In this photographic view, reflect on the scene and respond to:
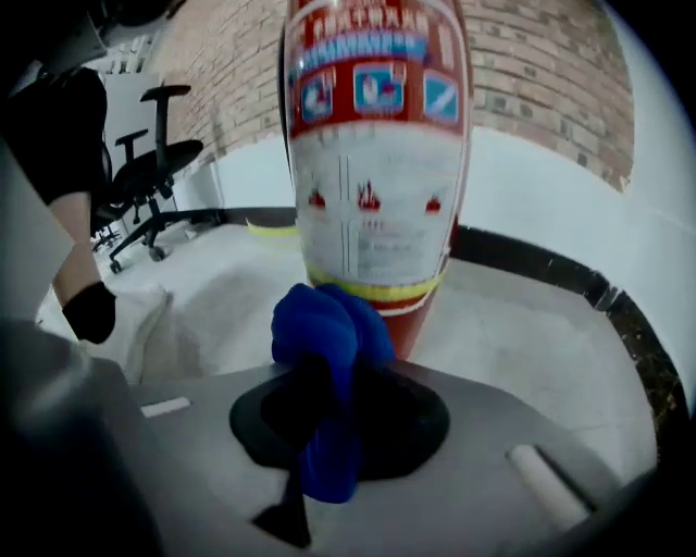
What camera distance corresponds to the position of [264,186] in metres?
0.539

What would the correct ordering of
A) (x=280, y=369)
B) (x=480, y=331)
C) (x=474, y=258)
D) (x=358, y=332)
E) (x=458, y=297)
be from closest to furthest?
1. (x=280, y=369)
2. (x=358, y=332)
3. (x=480, y=331)
4. (x=458, y=297)
5. (x=474, y=258)

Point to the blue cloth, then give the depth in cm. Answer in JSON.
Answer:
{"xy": [325, 327], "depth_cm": 9.5}

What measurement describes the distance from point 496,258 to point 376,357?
17.49 inches

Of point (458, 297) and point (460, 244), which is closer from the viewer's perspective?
point (458, 297)

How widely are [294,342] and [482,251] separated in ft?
1.515

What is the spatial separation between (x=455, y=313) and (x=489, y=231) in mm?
249

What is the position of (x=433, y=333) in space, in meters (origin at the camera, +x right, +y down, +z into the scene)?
(0.130, 0.088, 0.218)

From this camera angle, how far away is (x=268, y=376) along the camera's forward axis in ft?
0.217

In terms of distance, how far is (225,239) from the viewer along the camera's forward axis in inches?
21.90

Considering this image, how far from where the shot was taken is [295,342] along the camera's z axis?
0.098 m

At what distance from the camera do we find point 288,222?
1.836 feet

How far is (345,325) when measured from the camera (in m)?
0.096

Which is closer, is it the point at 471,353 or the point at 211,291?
the point at 471,353

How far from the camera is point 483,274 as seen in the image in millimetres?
324

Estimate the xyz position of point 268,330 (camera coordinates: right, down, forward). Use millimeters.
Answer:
(-117, 85, 228)

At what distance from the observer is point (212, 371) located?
0.544 ft

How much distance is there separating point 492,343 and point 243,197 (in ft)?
2.946
